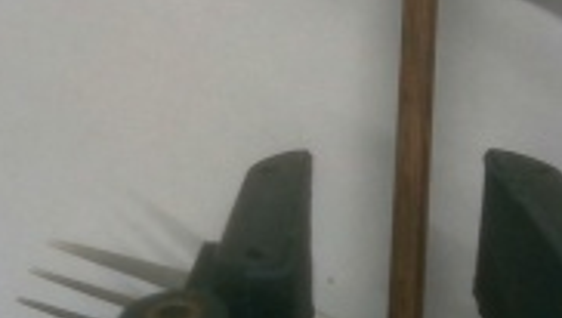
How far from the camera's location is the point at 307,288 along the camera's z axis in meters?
0.083

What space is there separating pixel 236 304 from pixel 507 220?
0.122 feet

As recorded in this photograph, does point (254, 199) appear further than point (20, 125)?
No

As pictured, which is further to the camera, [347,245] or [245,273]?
[347,245]

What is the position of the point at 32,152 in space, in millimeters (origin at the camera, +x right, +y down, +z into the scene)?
(-55, -1, 156)

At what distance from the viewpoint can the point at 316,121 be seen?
14.2 centimetres

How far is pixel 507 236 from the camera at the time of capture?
0.279 feet

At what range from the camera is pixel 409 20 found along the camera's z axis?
0.414 ft

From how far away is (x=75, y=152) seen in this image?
0.502 feet

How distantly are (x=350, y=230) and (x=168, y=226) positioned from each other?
1.50 inches

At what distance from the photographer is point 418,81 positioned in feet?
0.419

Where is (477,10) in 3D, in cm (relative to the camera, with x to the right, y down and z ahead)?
(4.2, -3.2, 14.2)

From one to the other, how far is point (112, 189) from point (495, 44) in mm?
87

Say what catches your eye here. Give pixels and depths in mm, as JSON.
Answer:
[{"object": "brown chopstick", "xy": [412, 112], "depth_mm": 127}]

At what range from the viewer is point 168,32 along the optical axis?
159 millimetres

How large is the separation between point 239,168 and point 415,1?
0.162ft

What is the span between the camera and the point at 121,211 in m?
0.145

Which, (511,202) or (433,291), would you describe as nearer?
(511,202)
